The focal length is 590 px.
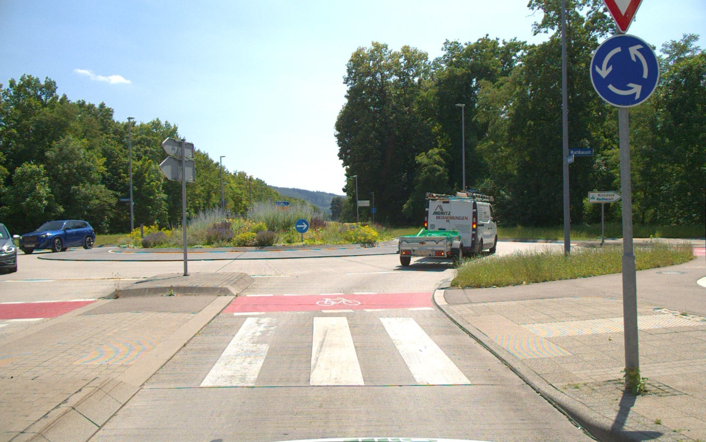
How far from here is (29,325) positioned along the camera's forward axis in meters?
8.74

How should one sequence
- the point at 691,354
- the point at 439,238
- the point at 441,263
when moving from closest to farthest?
the point at 691,354, the point at 439,238, the point at 441,263

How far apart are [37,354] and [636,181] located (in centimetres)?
4931

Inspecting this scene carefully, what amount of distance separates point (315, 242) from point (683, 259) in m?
13.4

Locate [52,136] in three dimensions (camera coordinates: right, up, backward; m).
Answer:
(-30.68, 7.73, -59.44)

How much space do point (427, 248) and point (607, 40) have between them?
1162 centimetres

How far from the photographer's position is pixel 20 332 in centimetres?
822

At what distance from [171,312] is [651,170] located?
41.4 meters

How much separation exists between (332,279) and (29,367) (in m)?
8.78

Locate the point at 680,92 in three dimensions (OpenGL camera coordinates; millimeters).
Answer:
(22644, 8365, -41855)

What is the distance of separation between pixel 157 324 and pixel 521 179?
4588 centimetres

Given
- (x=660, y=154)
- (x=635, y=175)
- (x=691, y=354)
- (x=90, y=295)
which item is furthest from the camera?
(x=635, y=175)

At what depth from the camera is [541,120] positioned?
51.8 meters

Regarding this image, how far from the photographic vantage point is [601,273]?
1469cm

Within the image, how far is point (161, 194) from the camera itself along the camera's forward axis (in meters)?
73.4

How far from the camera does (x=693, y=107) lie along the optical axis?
4326 cm

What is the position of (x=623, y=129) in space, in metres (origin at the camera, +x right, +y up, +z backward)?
(20.88, 6.65, -46.89)

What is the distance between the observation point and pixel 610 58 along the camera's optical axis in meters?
5.03

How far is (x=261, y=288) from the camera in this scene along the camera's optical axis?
12679 millimetres

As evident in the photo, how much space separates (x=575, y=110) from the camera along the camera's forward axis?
48.4m

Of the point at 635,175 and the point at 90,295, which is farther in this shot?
the point at 635,175

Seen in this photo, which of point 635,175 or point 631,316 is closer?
point 631,316
